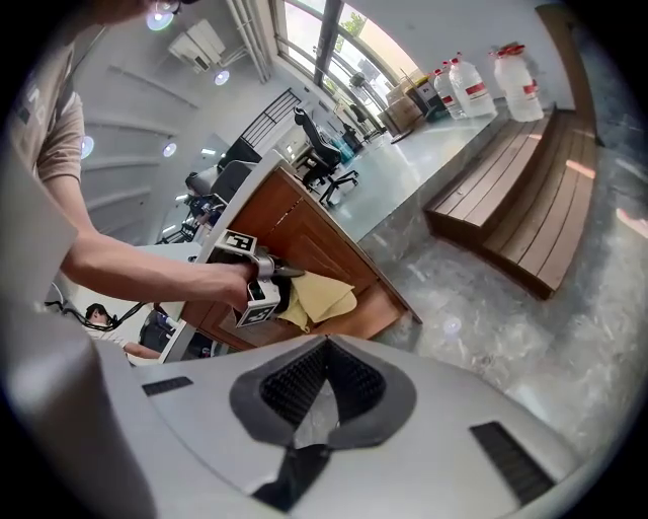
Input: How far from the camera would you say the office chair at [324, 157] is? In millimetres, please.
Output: 1531 millimetres
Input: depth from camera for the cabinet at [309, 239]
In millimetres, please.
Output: 334 millimetres
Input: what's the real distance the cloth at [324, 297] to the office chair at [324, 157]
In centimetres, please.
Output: 171.8 centimetres
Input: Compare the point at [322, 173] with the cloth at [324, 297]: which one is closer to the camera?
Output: The cloth at [324, 297]
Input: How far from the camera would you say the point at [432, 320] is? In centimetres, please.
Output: 55.0 centimetres
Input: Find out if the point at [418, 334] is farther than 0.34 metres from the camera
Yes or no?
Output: Yes
